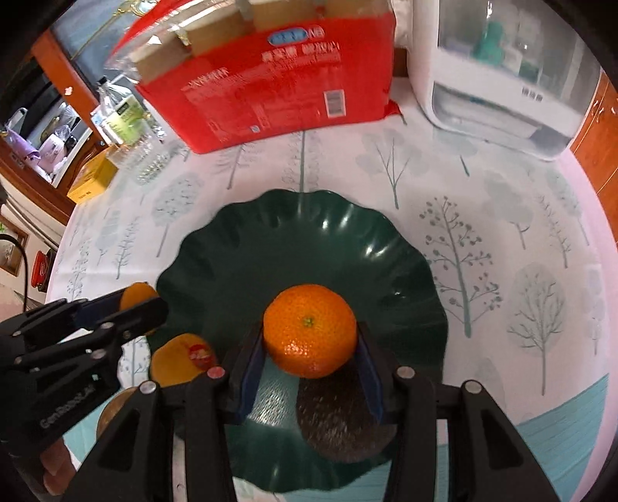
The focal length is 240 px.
Measured point to point, the surface at <314, 255> and the surface at <382, 137> are 17.1cm apart.
Measured point to point, the surface at <352, 448> and the surface at <239, 341> are 11.6cm apart.
From the viewpoint of this photo, the surface at <314, 255> is 18.7cm away.
The surface at <482, 306> is farther from the camera than the surface at <394, 396> by 8.7cm.
Looking at the surface at <382, 137> and the surface at <239, 341>, what sits nearer the lens is the surface at <239, 341>.
The estimated depth of the surface at <252, 125> from the camera is 24.4cm.
The range from the camera to the surface at <352, 448> is 9.7cm.
distance from the surface at <252, 125> to the surface at <394, 396> is roughly 29.4cm
